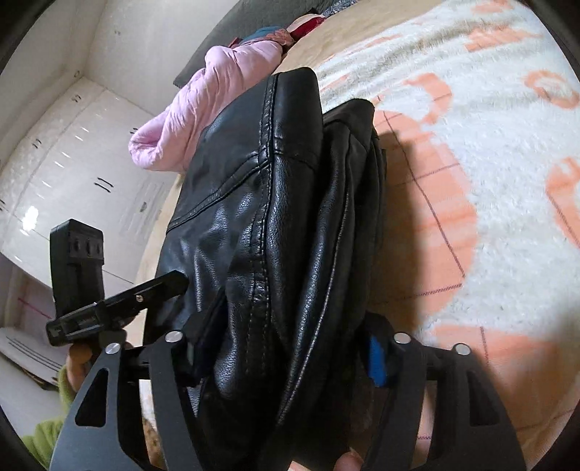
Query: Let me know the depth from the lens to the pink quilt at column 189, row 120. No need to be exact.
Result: 799 millimetres.
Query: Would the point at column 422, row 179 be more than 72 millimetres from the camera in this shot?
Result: Yes.
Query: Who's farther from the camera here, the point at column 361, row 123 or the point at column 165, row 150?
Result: The point at column 165, row 150.
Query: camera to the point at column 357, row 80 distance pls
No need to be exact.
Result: 237 millimetres.
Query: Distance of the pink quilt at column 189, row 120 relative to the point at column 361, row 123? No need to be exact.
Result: 931 millimetres.
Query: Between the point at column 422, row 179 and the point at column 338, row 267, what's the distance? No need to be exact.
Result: 97 millimetres.
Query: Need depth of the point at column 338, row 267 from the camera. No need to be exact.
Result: 93 millimetres.
